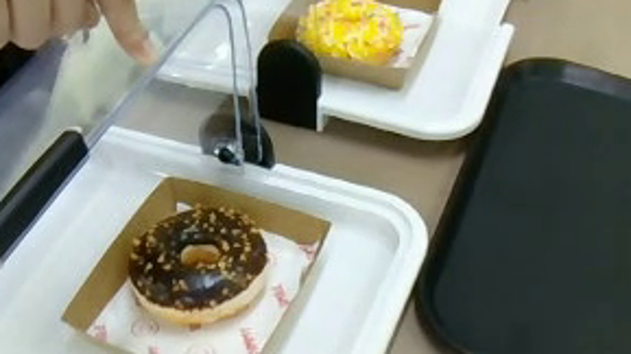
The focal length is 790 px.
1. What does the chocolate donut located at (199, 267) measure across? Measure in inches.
3.6 inches
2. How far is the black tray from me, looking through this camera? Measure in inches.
20.9 inches
